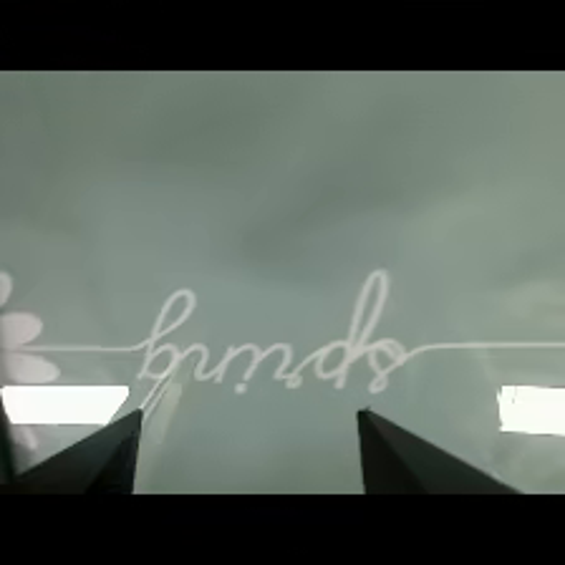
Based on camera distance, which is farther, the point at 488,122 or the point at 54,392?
the point at 54,392

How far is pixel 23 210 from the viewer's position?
21.3 cm

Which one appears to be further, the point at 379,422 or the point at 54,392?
the point at 54,392

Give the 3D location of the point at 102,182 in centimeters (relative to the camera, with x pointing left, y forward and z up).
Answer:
(5.0, 20.1, 4.6)

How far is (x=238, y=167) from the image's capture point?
18.8 cm

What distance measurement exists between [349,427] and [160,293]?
9.0 cm

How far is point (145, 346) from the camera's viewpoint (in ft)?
0.75

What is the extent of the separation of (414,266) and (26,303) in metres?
0.15

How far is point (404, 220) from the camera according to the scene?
0.601 feet

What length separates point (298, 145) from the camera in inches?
7.10

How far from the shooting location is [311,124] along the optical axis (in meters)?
0.18

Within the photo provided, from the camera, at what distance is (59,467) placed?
14.6 cm

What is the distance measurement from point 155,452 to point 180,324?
0.07m

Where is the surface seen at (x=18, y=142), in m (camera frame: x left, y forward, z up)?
(0.079, 0.201, 0.060)

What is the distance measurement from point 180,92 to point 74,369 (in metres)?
0.12

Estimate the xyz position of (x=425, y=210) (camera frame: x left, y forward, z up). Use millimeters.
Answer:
(-56, 180, 32)

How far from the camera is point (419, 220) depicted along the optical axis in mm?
182

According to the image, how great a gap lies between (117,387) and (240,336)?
6.3 cm

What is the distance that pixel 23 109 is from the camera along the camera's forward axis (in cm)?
19.6

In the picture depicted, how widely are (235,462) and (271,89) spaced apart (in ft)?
0.49
